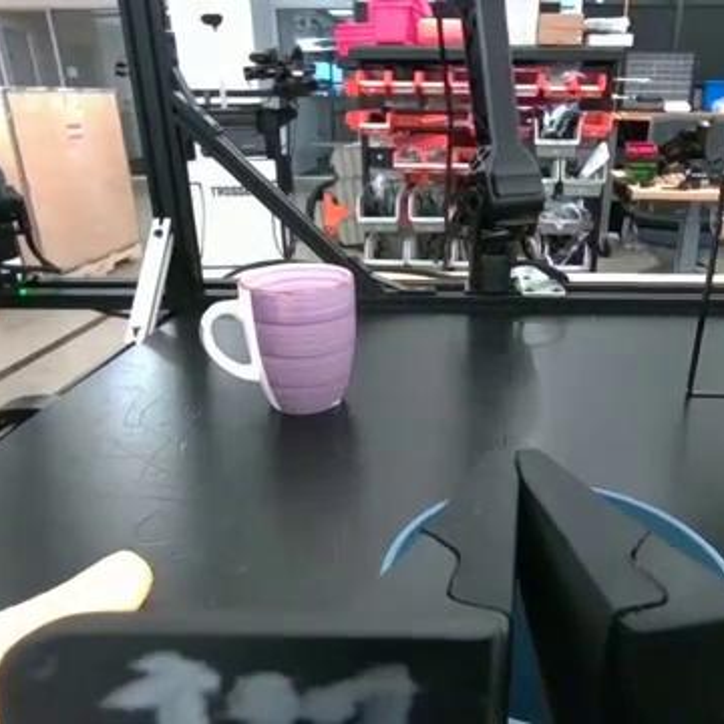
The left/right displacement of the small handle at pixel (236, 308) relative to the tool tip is 6.9 in to the left.
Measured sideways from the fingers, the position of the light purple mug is 4.9 in to the left.
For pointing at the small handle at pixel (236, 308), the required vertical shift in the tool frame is down.
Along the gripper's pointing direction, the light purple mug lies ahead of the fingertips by 14.3 in.
